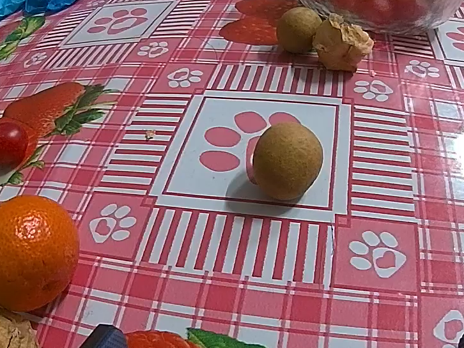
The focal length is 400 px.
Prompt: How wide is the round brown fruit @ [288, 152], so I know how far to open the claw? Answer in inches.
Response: Probably around 1.0 inches.

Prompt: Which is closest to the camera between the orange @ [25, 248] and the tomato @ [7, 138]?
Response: The closer one is the orange.

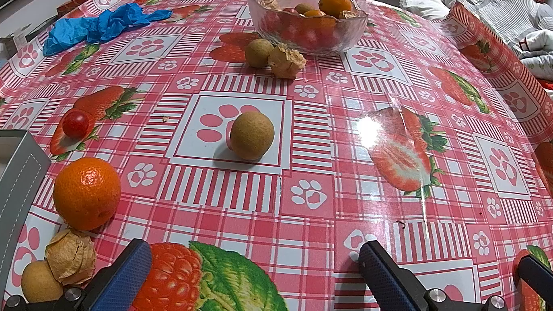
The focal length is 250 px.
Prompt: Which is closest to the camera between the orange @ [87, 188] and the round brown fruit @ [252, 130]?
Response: The closer one is the orange.

